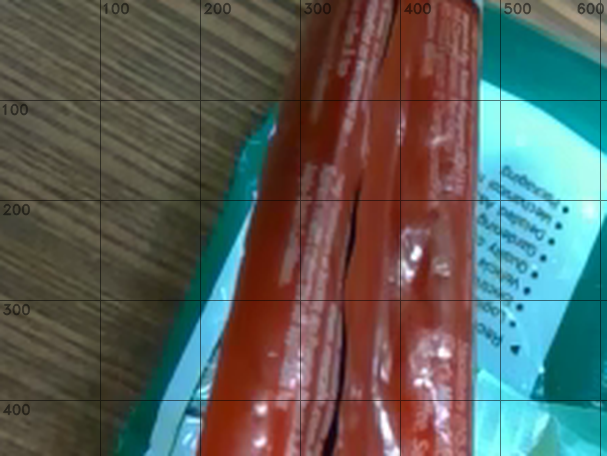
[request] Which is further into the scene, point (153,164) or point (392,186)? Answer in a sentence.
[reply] Looking at point (153,164) and point (392,186), the one further back is point (153,164).
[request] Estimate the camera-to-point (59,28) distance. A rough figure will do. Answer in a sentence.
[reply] The depth of point (59,28) is 163mm.
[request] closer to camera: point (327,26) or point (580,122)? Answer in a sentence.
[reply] Of point (327,26) and point (580,122), the shallower in depth is point (327,26).
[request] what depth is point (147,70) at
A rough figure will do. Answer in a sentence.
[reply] In this image, the depth of point (147,70) is roughly 166mm.
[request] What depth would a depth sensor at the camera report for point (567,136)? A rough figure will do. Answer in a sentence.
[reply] In camera coordinates, point (567,136) has a depth of 171mm.
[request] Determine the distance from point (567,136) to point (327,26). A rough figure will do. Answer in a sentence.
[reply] The segment joining point (567,136) and point (327,26) has a length of 106mm.
